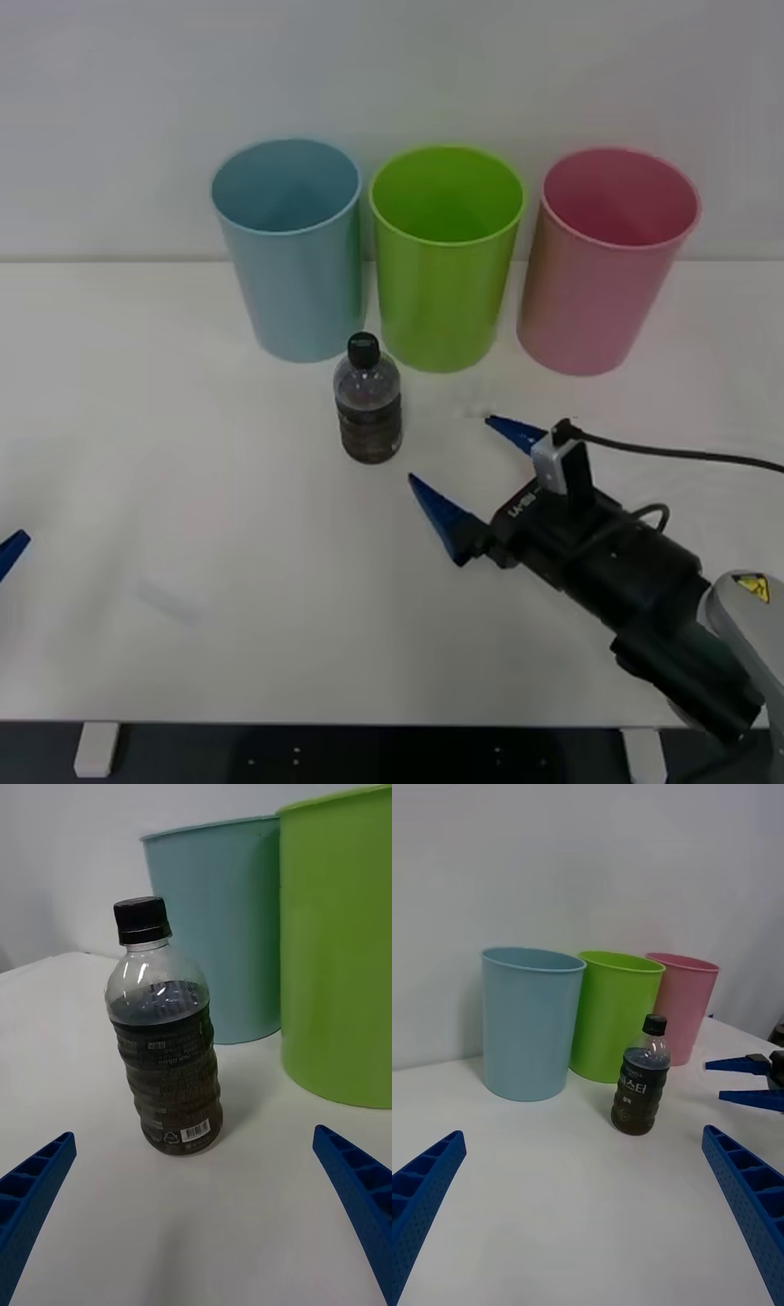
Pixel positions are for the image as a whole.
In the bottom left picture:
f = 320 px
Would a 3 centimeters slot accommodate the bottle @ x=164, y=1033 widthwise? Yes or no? no
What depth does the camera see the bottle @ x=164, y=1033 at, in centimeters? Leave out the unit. 19.1
